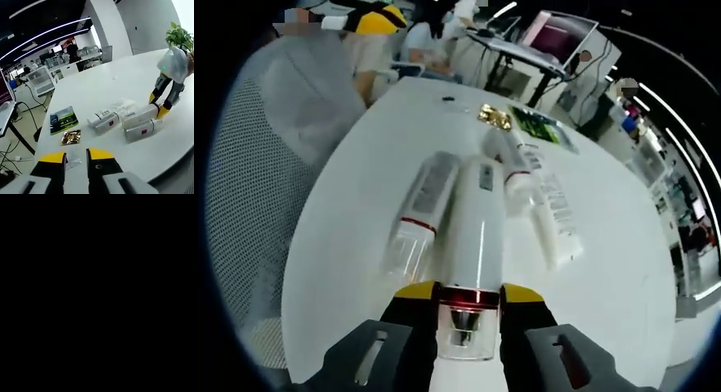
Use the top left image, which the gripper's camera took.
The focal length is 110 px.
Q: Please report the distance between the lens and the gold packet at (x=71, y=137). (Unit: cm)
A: ~32.3 cm
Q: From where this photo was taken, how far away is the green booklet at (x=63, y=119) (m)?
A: ~0.421 m
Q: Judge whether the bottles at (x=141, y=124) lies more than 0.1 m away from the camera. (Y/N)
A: Y
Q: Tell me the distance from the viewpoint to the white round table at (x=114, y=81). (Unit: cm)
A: ~64.9 cm
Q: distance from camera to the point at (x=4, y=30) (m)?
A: ~1.952 m
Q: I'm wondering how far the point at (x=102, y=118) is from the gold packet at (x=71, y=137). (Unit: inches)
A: ~4.8 in
